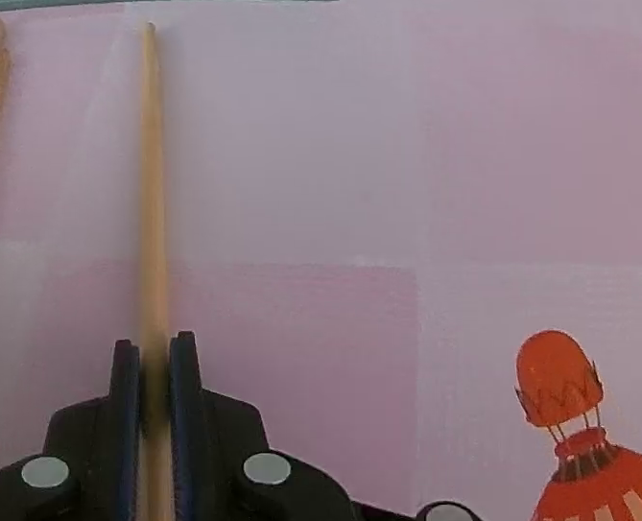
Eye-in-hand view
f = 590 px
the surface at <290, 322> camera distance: 14 cm
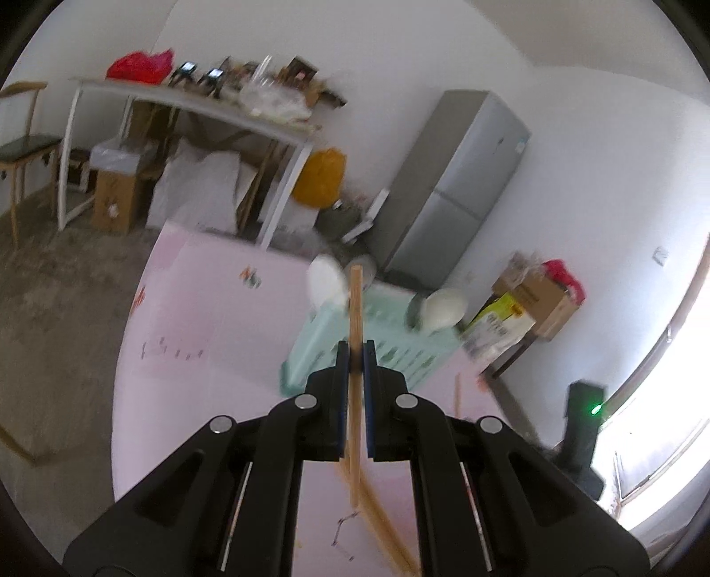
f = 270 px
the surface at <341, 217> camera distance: 202 cm
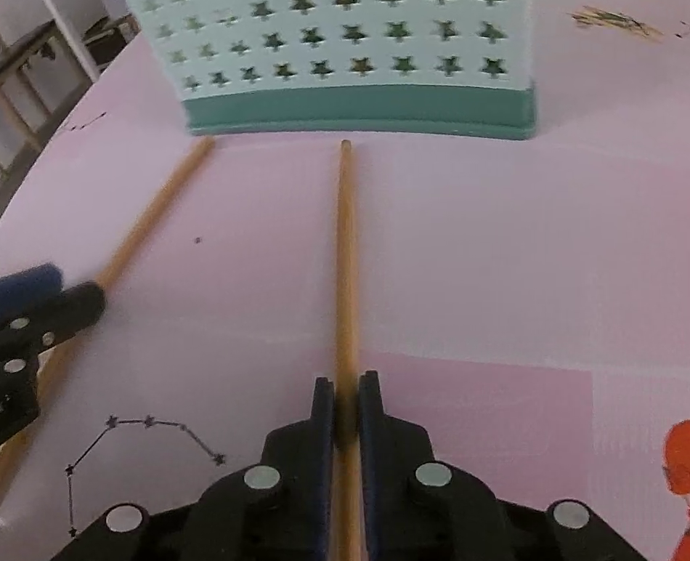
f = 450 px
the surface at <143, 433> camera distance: 14 cm
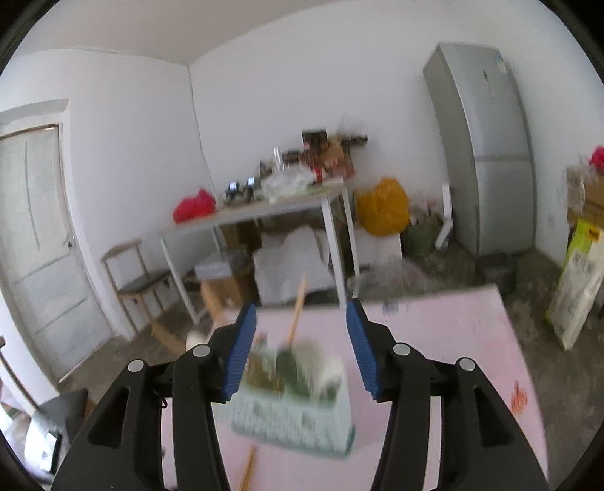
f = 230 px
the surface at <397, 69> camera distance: 151 cm
